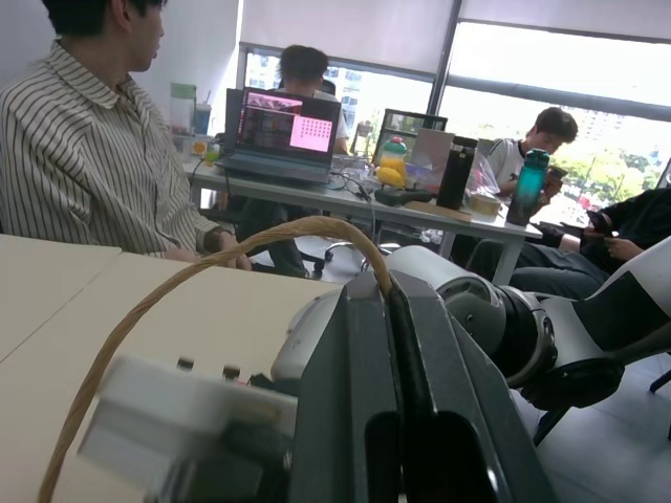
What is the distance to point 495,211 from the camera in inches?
49.09

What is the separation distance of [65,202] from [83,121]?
0.513 ft

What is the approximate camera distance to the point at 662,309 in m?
0.281

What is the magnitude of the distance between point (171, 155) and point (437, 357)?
993 millimetres

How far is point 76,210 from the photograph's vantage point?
71.8cm

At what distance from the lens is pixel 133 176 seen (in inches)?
32.15

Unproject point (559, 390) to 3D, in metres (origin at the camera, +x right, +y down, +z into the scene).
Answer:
(0.158, 0.097, 0.290)

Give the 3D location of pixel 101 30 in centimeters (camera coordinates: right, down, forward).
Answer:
(-44.9, -42.8, 78.5)

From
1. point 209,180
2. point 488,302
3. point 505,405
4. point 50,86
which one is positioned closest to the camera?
point 505,405

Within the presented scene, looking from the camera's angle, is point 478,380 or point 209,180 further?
point 209,180

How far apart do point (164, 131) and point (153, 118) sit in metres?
0.041

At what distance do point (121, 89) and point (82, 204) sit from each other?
0.287 m

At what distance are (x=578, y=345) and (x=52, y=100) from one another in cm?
86.2

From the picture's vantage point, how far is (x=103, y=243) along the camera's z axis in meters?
0.775

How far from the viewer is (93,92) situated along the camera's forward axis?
2.560ft

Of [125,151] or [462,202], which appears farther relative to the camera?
[462,202]

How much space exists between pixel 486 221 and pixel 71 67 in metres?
1.046

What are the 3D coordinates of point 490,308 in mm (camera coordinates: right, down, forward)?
(97, 35, 260)

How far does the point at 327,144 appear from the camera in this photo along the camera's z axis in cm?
137.3

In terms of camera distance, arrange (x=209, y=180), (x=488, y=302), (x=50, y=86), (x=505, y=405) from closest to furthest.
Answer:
(x=505, y=405), (x=488, y=302), (x=50, y=86), (x=209, y=180)

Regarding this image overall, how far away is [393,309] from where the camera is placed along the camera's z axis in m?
0.079

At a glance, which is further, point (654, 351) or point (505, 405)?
point (654, 351)

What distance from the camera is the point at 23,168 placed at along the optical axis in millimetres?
678
